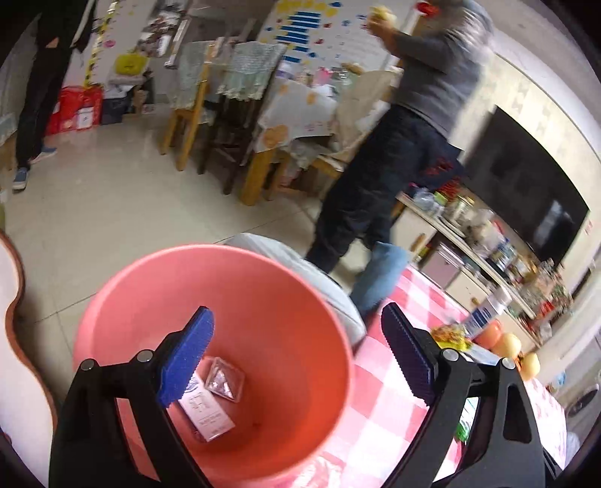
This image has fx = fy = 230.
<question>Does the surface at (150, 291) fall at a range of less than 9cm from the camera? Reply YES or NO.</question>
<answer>NO</answer>
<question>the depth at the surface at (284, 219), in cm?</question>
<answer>The camera is 141.7cm from the surface at (284, 219).</answer>
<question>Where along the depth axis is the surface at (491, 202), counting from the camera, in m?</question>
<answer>Looks like 1.187m.</answer>
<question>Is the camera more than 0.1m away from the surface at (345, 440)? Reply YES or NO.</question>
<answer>YES</answer>
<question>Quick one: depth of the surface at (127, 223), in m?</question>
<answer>Estimated at 0.844m.</answer>
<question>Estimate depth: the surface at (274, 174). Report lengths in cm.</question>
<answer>Roughly 149.3cm.</answer>
